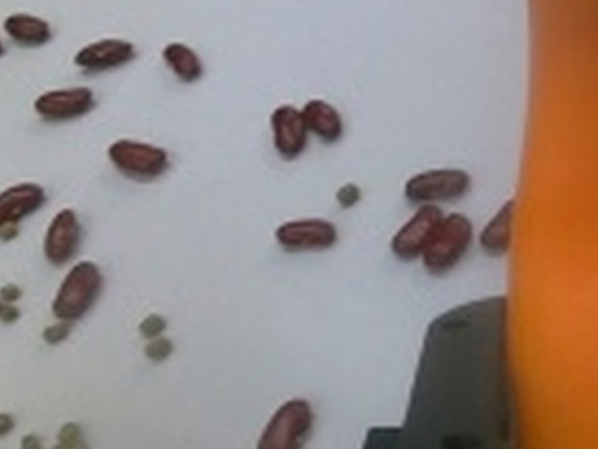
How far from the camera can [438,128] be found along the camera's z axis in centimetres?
25.2

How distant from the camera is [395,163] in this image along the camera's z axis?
24.9cm

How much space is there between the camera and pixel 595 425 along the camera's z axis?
0.262ft

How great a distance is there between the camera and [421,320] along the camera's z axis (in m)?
0.21

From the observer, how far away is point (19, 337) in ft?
0.81

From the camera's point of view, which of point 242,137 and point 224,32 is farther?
point 224,32

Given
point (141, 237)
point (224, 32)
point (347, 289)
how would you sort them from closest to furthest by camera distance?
point (347, 289) < point (141, 237) < point (224, 32)

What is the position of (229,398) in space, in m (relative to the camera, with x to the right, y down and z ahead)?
(-0.015, 0.039, 0.218)

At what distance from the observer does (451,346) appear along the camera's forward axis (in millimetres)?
95

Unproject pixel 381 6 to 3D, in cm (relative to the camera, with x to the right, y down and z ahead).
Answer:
(2.6, -6.4, 28.9)

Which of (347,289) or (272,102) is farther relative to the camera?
(272,102)

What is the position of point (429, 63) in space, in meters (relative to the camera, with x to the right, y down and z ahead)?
(0.037, -0.045, 0.268)

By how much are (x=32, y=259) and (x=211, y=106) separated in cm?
6.3

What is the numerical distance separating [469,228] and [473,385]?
143 millimetres

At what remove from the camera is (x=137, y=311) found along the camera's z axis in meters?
0.24

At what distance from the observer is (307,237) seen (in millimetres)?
238

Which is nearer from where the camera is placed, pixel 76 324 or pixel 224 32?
pixel 76 324

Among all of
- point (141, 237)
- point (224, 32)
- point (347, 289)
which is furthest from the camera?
point (224, 32)

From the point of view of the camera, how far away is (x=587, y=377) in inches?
3.20

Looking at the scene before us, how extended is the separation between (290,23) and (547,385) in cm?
22.6

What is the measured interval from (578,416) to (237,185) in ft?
0.61

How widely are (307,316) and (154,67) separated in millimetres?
108

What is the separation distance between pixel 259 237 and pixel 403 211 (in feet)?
0.12
